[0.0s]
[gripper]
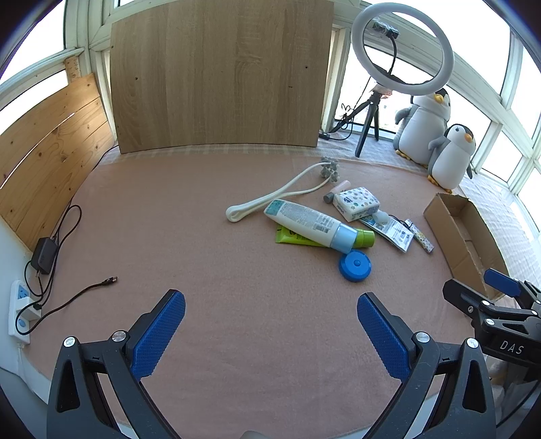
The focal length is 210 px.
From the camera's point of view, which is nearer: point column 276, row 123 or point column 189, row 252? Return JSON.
{"result": "point column 189, row 252"}
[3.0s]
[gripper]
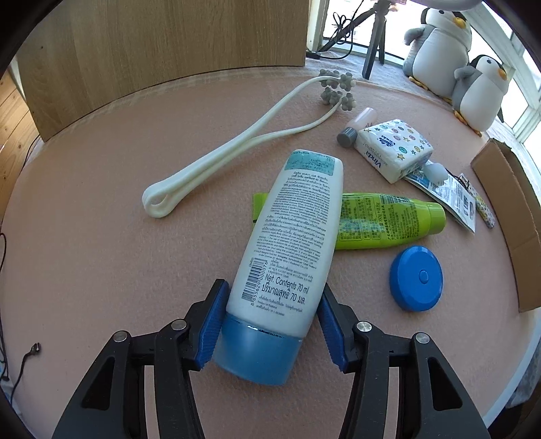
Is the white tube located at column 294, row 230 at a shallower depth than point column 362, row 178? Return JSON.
{"result": true}
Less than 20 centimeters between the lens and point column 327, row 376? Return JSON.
{"result": true}
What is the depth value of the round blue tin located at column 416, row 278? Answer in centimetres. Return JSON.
{"result_cm": 11.8}
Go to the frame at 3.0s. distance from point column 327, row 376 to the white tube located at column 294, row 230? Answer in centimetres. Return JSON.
{"result_cm": 9.4}
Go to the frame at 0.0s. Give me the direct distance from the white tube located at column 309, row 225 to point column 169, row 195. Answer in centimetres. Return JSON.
{"result_cm": 26.5}
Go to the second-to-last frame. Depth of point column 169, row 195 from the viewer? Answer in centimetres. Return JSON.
{"result_cm": 35.9}
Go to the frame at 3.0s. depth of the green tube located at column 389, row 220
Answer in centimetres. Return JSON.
{"result_cm": 13.6}
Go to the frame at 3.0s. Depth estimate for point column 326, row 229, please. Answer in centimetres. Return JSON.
{"result_cm": 10.7}
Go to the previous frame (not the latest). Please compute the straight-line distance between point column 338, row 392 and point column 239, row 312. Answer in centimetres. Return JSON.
{"result_cm": 16.2}
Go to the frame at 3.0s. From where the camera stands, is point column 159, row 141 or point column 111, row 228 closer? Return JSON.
{"result": "point column 111, row 228"}
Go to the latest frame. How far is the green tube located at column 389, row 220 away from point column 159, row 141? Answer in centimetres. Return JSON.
{"result_cm": 22.3}
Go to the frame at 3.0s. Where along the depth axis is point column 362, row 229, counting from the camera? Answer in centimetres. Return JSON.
{"result_cm": 13.4}
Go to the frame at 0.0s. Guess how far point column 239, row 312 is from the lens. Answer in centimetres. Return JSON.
{"result_cm": 24.2}
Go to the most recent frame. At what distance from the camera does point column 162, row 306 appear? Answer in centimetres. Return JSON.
{"result_cm": 11.7}
